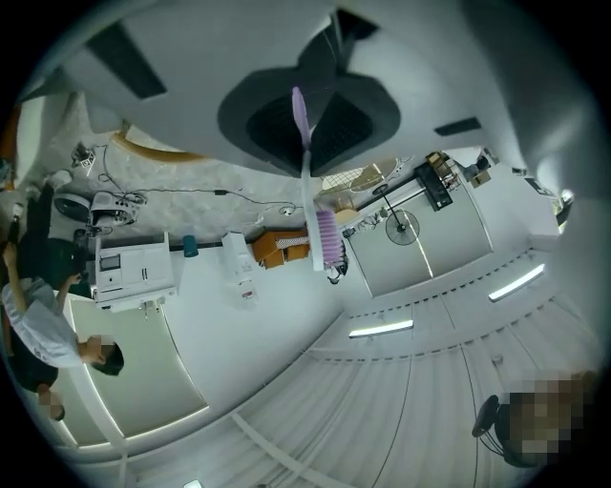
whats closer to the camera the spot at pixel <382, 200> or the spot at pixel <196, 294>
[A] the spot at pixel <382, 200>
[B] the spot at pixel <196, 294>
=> B
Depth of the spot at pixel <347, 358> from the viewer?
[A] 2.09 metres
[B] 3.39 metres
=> A
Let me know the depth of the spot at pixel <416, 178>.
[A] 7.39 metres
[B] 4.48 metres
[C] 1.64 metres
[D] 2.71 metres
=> D
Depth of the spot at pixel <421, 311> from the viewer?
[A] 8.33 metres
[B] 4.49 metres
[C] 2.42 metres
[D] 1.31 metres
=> C
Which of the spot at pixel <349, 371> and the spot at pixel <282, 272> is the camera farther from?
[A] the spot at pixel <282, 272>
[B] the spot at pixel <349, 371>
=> A
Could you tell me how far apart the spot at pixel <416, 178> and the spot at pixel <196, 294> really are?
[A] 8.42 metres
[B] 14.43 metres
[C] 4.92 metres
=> C
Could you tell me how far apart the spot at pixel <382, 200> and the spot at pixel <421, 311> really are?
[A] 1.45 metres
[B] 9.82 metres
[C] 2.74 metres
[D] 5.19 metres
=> C
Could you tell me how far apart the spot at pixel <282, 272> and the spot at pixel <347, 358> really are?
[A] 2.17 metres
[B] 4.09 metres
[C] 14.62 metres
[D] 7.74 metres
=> A
